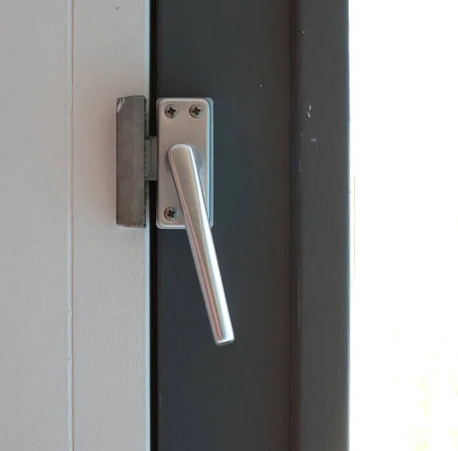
Tell me how far into the scene the handle mounting plate at <192, 134> sits, measured from the camera. (Unit: inches) Just the number.
14.9
Give the depth of the metal handle lever relative to the camera. (Unit: inches) Just the number.
13.9
Please tell me the depth of pixel <393, 384> as seen from the camera. (Unit: inches) Just the number.
17.2
Is the rectangular metal plate at <130, 161> more distant from the camera than 7.7 inches?
yep
